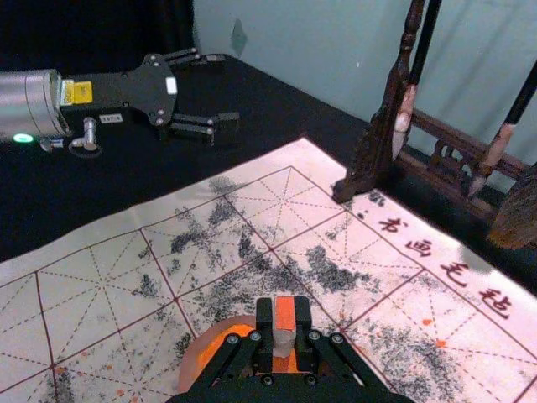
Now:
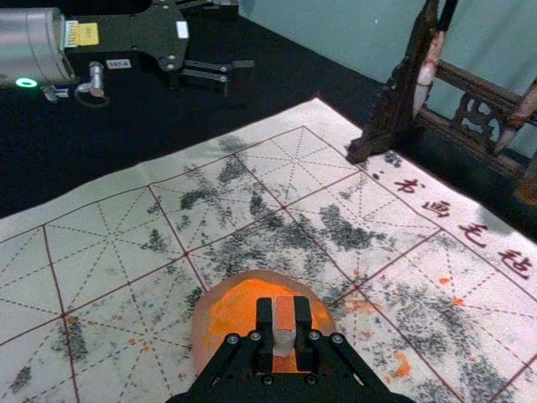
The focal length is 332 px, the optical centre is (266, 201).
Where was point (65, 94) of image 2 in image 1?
[60, 144]
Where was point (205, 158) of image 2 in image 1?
[196, 200]
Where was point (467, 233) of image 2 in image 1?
[449, 273]
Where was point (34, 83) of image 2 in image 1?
[30, 138]
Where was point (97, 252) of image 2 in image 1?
[88, 299]
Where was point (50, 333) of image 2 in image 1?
[39, 386]
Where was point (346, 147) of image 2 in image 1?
[331, 187]
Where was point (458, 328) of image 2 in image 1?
[441, 371]
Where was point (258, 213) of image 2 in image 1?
[246, 256]
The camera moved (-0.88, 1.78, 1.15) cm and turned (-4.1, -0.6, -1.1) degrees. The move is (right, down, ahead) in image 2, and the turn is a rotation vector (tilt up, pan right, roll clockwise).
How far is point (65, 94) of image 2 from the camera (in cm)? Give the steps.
Same point in image 1: (60, 144)
Lens distortion: small
Corrected for the turn = (60, 144) rotated by (4.1, 0.6, 1.1) degrees = (63, 116)
Shift in y = 116 - 94 = 22 px
Pixels from centre = 116 - 201 = -85 px
Depth = (focal length · move down - pixels from centre · move ahead) / shift = (332 · 1.78 - (-85) · 1.15) / 22 = (590.96 - (-97.75)) / 22 = 688.71 / 22 = 31.3 cm
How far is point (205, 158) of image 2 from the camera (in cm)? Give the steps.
Same point in image 1: (196, 200)
Lens distortion: small
Corrected for the turn = (196, 200) rotated by (4.1, 0.6, 1.1) degrees = (200, 175)
Shift in y = 175 - 158 = 17 px
Pixels from centre = 175 - 201 = -26 px
Depth = (focal length · move down - pixels from centre · move ahead) / shift = (332 · 1.78 - (-26) · 1.15) / 17 = (590.96 - (-29.9)) / 17 = 620.86 / 17 = 36.5 cm
